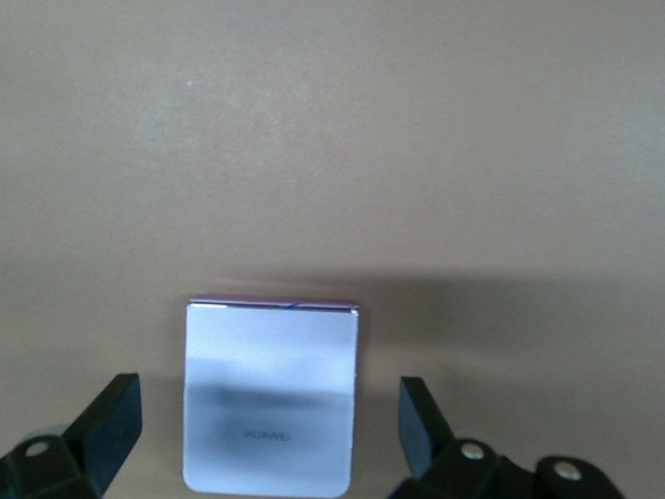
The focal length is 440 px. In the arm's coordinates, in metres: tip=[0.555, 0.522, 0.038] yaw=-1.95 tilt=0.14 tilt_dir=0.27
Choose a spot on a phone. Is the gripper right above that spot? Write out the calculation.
Phone: at (270, 397)
Spot straight below the gripper: (281, 369)
Error right in the picture ~ -0.005 m
Error up in the picture ~ -0.012 m
Picture right, in the arm's axes = (cos(yaw), sin(yaw)) = (cos(-1.95), sin(-1.95)) = (-0.370, -0.929)
Picture up, in the arm's axes = (-sin(yaw), cos(yaw)) = (0.929, -0.370)
Move = error right * picture right + error up * picture up = -0.005 * (-0.370, -0.929) + (-0.012) * (0.929, -0.370) = (-0.009, 0.009) m
New position = tip + move = (0.555, 0.522) + (-0.009, 0.009) = (0.546, 0.531) m
Distance to move = sqrt((-0.009)**2 + 0.009**2) = 0.013 m
Lined up (within 0.02 m)? 0.013 < 0.02, so yes
